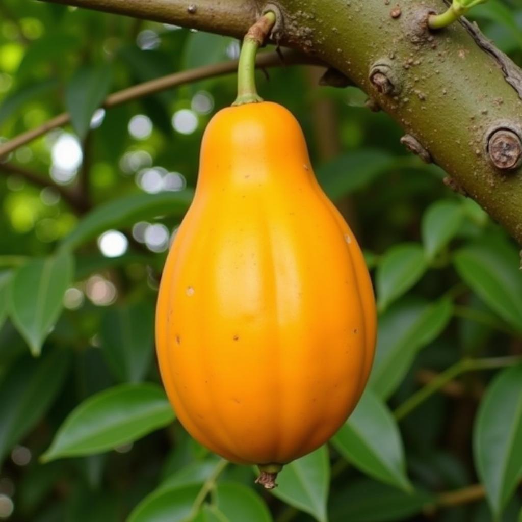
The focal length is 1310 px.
From where the picture was taken, the papaya at pixel (263,299) is about 21.9 in away.
Of the papaya stem at pixel (250,59) and the point at (36,278), the more remote from the camera is the point at (36,278).
The scene depth at the point at (109,2) is 23.8 in.
The estimated depth of the point at (231,281) from the camera is 22.0 in.
